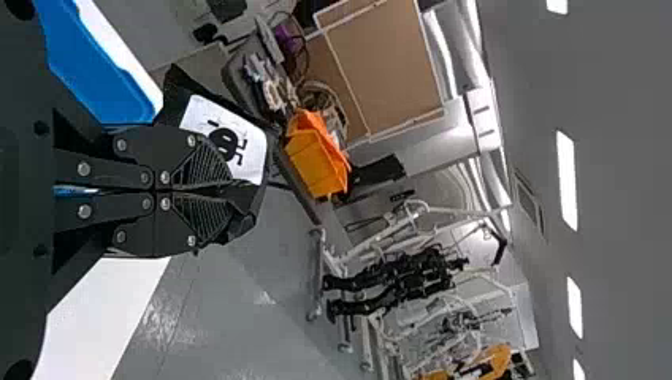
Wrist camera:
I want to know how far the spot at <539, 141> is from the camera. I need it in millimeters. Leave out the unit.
3916
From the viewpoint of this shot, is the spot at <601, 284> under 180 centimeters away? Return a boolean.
false
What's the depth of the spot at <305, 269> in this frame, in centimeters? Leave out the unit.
311.4
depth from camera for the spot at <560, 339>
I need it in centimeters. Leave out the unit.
618.1
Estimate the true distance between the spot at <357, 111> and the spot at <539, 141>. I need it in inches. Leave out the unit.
84.0
